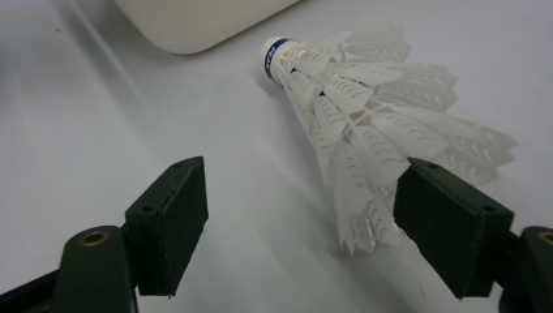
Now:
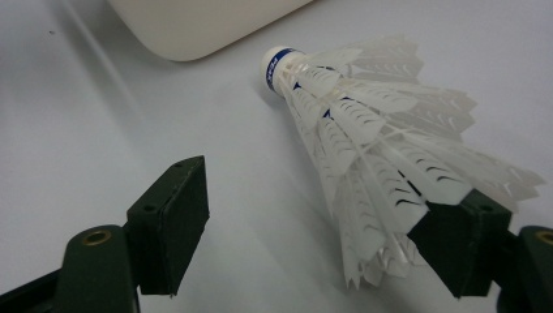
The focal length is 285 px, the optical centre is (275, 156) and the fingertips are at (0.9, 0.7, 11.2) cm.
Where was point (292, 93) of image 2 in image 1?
[289, 77]
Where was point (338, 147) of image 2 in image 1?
[331, 119]
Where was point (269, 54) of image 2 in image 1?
[267, 44]
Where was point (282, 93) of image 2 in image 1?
[280, 80]
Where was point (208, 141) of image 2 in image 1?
[209, 132]
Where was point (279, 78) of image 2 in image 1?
[277, 66]
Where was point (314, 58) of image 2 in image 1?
[309, 44]
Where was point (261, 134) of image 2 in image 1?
[260, 121]
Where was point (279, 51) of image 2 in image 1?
[276, 41]
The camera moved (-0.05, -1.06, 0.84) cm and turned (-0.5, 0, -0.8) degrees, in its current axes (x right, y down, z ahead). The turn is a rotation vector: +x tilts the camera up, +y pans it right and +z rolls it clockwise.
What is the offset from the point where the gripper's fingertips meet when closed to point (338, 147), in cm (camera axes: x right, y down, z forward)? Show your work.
Match in image 1: (331, 119)
Lens distortion: small
Corrected for the turn = (331, 119) rotated by (0.5, 0, 0.8) degrees = (332, 117)
Parallax in y = 117 - 147 = -30 px
Pixels from centre = 117 - 156 = -39 px
Depth = (focal length * move down - pixels from centre * move ahead) / parallax = (285 * (-1.06) - (-39) * 0.84) / (-30) = (-302.1 - (-32.76)) / (-30) = -269.34 / (-30) = 9.0 cm
Right of the camera = (x - centre x) * depth / focal length = (338 - 275) * 9.0 / 285 = 2.0 cm
Down from the camera = (y - centre y) * depth / focal length = (147 - 156) * 9.0 / 285 = -0.3 cm
From the fingertips = (right, down, depth) - fingertips = (2.0, -0.3, 9.0) - (0.9, 0.7, 11.2) = (1.1, -1.0, -2.2) cm
Between the fingers? maybe
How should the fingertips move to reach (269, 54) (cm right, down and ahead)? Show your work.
Match in image 1: (267, 44)
Lens distortion: small
Corrected for the turn = (267, 44) rotated by (0.5, 0, 0.8) degrees = (269, 41)
Parallax in y = 41 - 54 = -13 px
Pixels from centre = 41 - 156 = -115 px
Depth = (focal length * move down - pixels from centre * move ahead) / parallax = (285 * (-1.06) - (-115) * 0.84) / (-13) = (-302.1 - (-96.6)) / (-13) = -205.5 / (-13) = 15.8 cm
Right of the camera = (x - centre x) * depth / focal length = (269 - 275) * 15.8 / 285 = -0.3 cm
Down from the camera = (y - centre y) * depth / focal length = (54 - 156) * 15.8 / 285 = -5.7 cm
From the fingertips = (right, down, depth) - fingertips = (-0.3, -5.7, 15.8) - (0.9, 0.7, 11.2) = (-1.2, -6.4, 4.6) cm
Between the fingers? no
